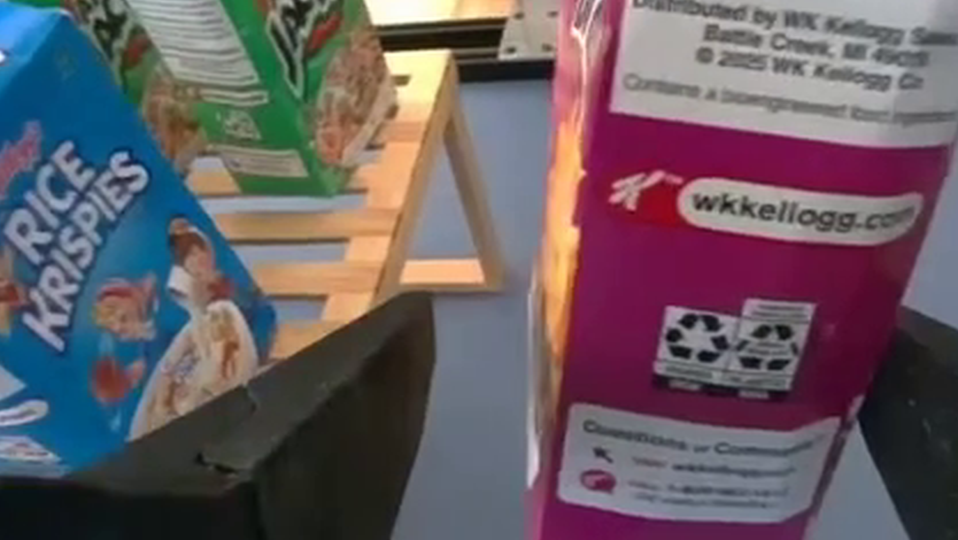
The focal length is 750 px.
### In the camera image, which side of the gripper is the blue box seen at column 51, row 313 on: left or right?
Left

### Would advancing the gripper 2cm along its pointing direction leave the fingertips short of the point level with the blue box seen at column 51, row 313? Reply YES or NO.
YES

